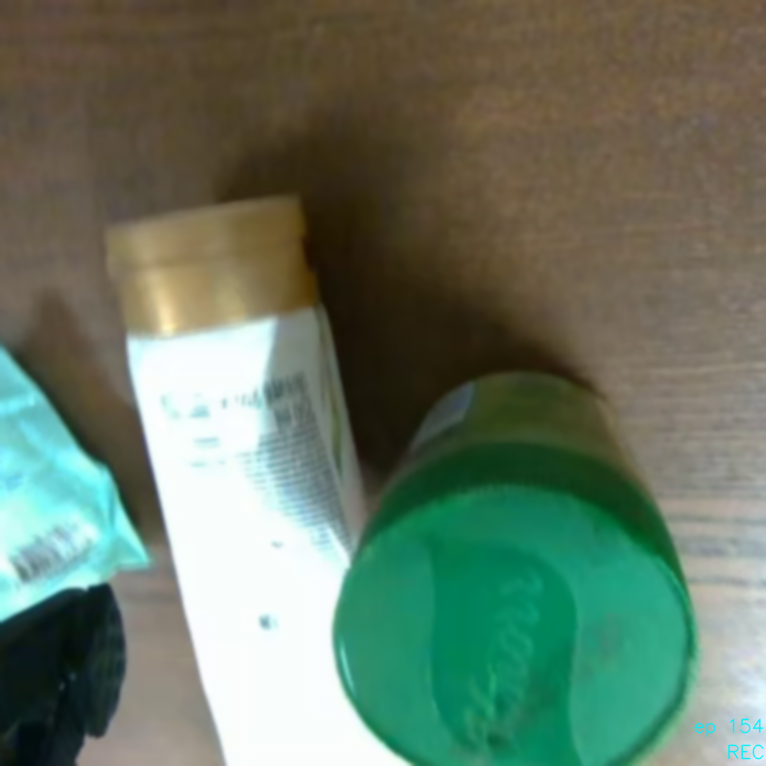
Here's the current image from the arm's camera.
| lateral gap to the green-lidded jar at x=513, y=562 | right: 1.2 cm |
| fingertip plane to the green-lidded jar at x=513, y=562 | 2.4 cm |
